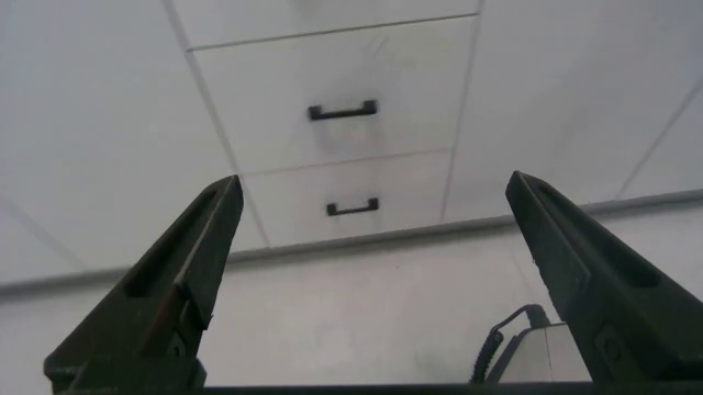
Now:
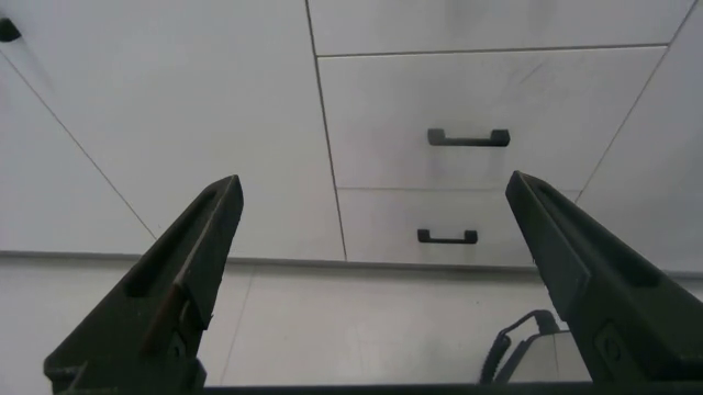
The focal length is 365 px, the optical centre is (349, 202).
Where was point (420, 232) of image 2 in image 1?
[328, 206]
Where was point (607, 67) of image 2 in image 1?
[438, 36]
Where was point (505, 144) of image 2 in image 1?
[375, 111]
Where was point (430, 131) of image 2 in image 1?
[309, 109]
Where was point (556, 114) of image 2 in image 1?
[410, 81]
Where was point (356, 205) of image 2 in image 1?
[263, 189]
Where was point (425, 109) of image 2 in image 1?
[299, 89]
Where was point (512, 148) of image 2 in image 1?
[384, 116]
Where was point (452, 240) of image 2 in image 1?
[357, 209]
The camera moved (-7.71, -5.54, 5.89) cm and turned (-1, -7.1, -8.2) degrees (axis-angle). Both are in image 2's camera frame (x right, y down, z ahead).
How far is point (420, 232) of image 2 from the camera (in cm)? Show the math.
In image 1: (328, 206)
Lens distortion: small
With the camera's turn undone = (328, 206) rotated by (1, 7.1, 8.2) degrees = (373, 200)
Shift in x = 373 − 420 = -47 px
Pixels from centre = 373 − 349 = 24 px
Depth = (focal length × move right − pixels from centre × move ahead) ÷ shift = (365 × (-7.71) − 24 × 5.89) ÷ (-47) = (-2814.15 − 141.36) ÷ (-47) = -2955.51 ÷ (-47) = 62.9 cm
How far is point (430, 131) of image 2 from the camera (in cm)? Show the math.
In image 1: (309, 109)
Lens distortion: small
With the camera's turn undone = (309, 109) rotated by (1, 7.1, 8.2) degrees = (368, 101)
Shift in x = 368 − 430 = -62 px
Pixels from centre = 368 − 349 = 19 px
Depth = (focal length × move right − pixels from centre × move ahead) ÷ shift = (365 × (-7.71) − 19 × 5.89) ÷ (-62) = (-2814.15 − 111.91) ÷ (-62) = -2926.06 ÷ (-62) = 47.2 cm
